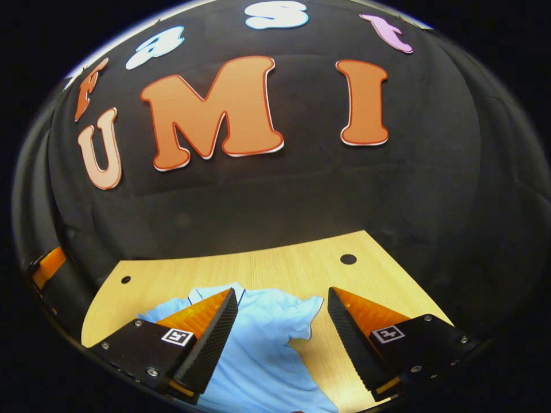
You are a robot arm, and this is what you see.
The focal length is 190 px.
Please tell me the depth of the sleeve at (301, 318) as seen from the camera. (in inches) The camera is 13.3 in from the sleeve at (301, 318).
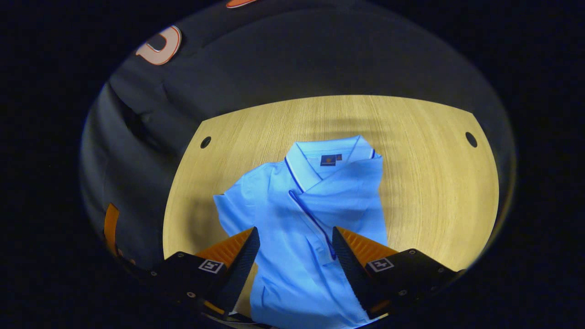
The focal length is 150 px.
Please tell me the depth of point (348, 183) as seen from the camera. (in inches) The camera is 9.4 in from point (348, 183).
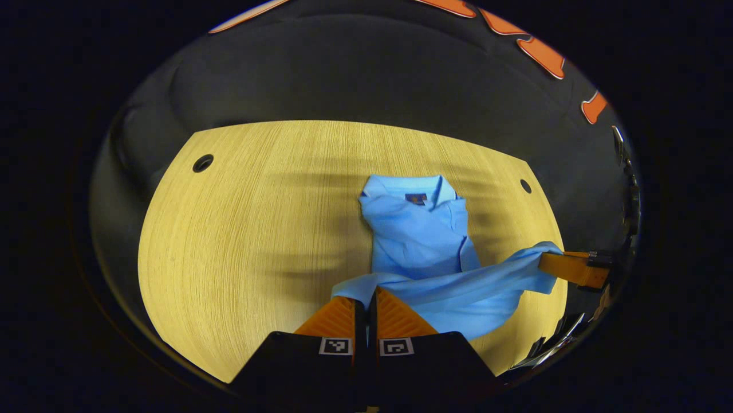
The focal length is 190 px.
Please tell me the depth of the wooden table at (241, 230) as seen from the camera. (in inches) The camera is 8.6 in from the wooden table at (241, 230).
